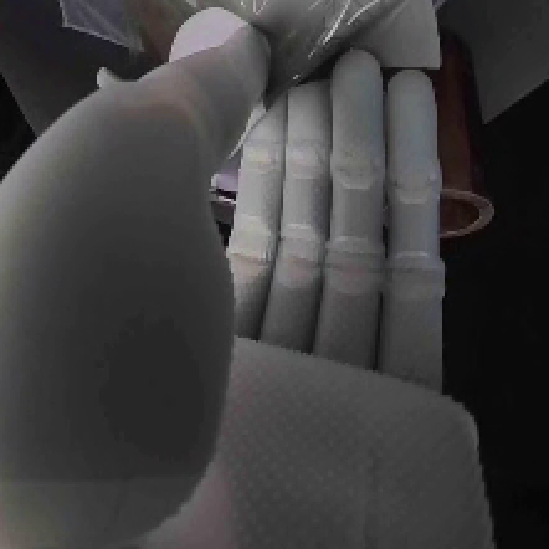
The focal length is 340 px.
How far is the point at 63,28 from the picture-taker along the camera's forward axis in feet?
0.90

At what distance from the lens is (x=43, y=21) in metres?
0.26

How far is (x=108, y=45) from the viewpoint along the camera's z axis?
11.60 inches

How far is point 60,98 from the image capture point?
1.339ft

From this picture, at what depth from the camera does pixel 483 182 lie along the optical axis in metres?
0.20

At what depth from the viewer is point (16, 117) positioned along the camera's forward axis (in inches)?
43.78
